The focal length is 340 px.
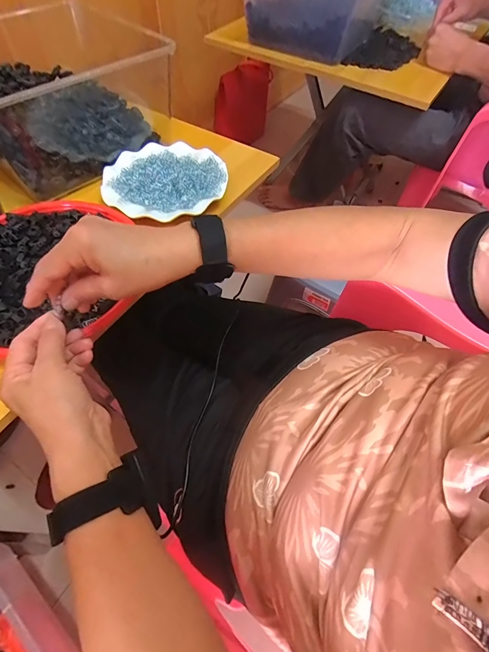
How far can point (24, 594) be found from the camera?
1.299 ft

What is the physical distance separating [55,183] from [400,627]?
61.4 cm

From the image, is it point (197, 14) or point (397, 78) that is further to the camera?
point (197, 14)

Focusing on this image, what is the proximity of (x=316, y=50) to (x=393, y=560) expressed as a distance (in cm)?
99.7

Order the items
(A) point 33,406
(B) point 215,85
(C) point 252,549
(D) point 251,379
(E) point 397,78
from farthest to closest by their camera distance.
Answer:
1. (B) point 215,85
2. (E) point 397,78
3. (D) point 251,379
4. (C) point 252,549
5. (A) point 33,406

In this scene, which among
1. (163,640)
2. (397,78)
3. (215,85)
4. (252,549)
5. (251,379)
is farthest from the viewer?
(215,85)

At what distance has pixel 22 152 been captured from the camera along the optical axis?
498 millimetres

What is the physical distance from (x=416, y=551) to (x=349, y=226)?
0.249 metres

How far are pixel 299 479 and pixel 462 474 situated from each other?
0.125 metres

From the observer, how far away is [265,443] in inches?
12.37

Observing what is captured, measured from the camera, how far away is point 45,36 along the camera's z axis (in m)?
0.769

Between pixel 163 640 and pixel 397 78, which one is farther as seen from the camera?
pixel 397 78

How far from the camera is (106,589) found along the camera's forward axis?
0.216 meters

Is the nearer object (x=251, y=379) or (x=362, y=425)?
(x=362, y=425)

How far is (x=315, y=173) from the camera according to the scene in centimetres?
102.6

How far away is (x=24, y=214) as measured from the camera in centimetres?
45.9

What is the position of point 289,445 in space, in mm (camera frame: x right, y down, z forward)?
(40, 105, 298)

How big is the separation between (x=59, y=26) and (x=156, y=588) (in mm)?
1051

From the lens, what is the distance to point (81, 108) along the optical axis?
0.565 m

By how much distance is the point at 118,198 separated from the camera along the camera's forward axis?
49.8cm

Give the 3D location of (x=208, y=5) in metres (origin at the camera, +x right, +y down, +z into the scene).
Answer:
(-0.111, -1.001, 1.063)

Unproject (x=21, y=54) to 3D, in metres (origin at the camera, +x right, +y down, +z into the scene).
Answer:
(-0.516, -0.628, 0.787)

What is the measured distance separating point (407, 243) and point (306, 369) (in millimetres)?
153
